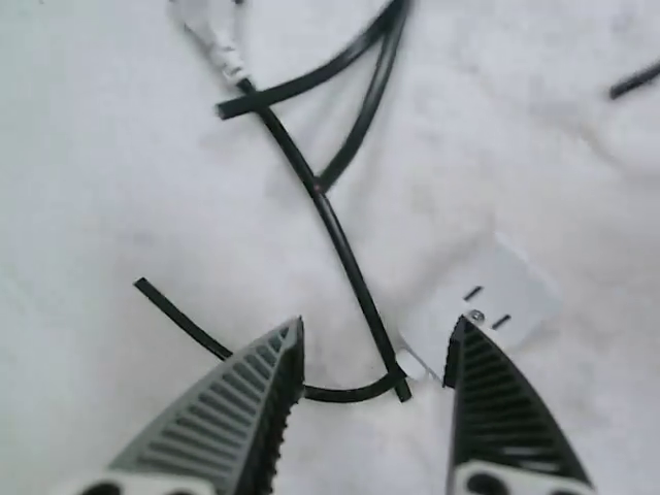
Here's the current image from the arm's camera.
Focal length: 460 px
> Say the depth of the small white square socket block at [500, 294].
approx. 6.4 in
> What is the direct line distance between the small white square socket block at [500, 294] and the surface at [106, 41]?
approx. 7.0 in
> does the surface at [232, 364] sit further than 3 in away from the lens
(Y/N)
Y
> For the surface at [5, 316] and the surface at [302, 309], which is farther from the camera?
the surface at [5, 316]
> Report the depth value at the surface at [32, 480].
approx. 9.4 in
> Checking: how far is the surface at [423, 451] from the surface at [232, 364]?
approx. 4.2 in
